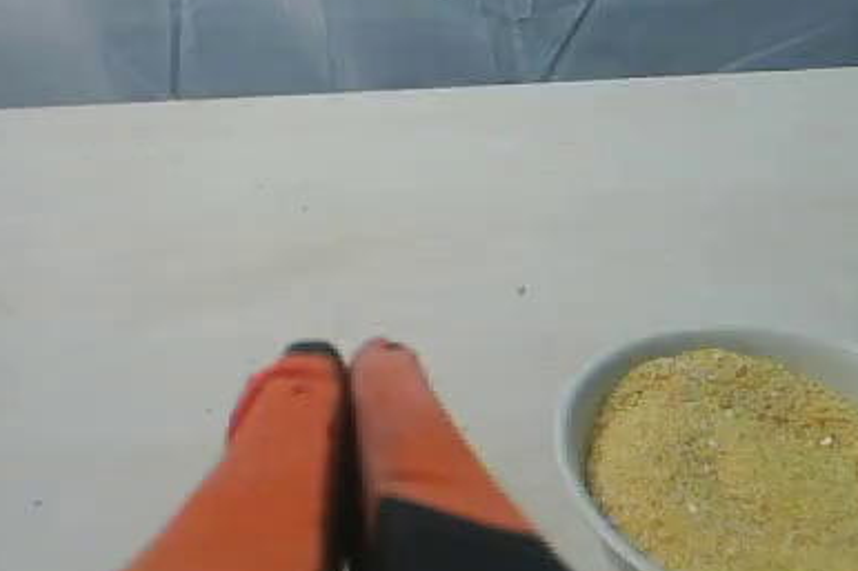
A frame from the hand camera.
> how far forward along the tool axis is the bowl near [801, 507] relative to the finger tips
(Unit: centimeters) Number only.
15.1
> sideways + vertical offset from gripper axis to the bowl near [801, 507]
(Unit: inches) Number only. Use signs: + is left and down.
(-5.0, 5.3)
